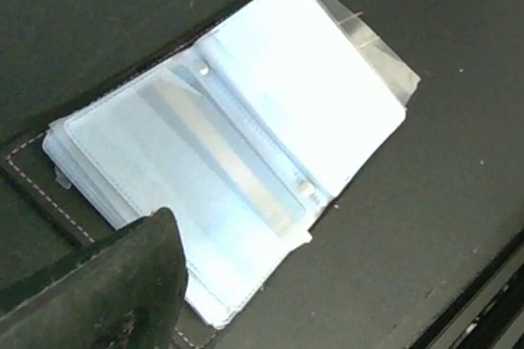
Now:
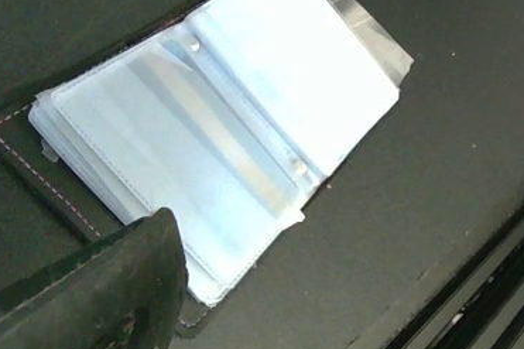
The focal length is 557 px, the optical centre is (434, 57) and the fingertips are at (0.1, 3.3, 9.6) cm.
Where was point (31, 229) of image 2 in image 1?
[45, 255]
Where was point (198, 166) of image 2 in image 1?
[207, 190]
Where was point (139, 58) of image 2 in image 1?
[149, 84]
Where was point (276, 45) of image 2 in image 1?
[283, 68]
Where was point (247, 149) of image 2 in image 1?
[255, 171]
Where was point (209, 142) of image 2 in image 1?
[218, 165]
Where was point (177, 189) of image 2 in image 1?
[186, 214]
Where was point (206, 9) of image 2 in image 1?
[215, 33]
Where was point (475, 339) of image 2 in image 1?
out of view
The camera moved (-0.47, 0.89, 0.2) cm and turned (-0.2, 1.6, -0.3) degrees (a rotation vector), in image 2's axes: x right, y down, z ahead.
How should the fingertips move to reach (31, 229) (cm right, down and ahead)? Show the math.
In image 1: (45, 255)
Lens distortion: small
Without the rotation = (45, 255) rotated by (0.2, -1.6, 0.3) degrees = (21, 255)
Shift in y = 255 - 229 = 26 px
Pixels from centre = 255 - 57 = 198 px
Depth = (focal length * move down - pixels from centre * move ahead) / shift = (557 * 0.89 - 198 * 0.2) / 26 = (495.73 - 39.6) / 26 = 456.13 / 26 = 17.5 cm
Right of the camera ~ -12.9 cm
Down from the camera ~ 5.5 cm
From the fingertips = (right, down, depth) - fingertips = (-12.9, 5.5, 17.5) - (0.1, 3.3, 9.6) = (-13.0, 2.2, 7.9) cm
Is that point where the fingertips would close? no
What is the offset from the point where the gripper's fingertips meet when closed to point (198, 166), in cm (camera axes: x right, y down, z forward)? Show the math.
In image 1: (207, 190)
Lens distortion: small
Without the rotation = (207, 190) rotated by (0.2, -1.6, 0.3) degrees = (188, 188)
Shift in y = 188 - 166 = 22 px
Pixels from centre = 188 - 57 = 131 px
Depth = (focal length * move down - pixels from centre * move ahead) / shift = (557 * 0.89 - 131 * 0.2) / 22 = (495.73 - 26.2) / 22 = 469.53 / 22 = 21.3 cm
Right of the camera = (x - centre x) * depth / focal length = (198 - 434) * 21.3 / 557 = -9.0 cm
Down from the camera = (y - centre y) * depth / focal length = (166 - 57) * 21.3 / 557 = 4.2 cm
From the fingertips = (right, down, depth) - fingertips = (-9.0, 4.2, 21.3) - (0.1, 3.3, 9.6) = (-9.1, 0.9, 11.7) cm
Is that point where the fingertips would close? no
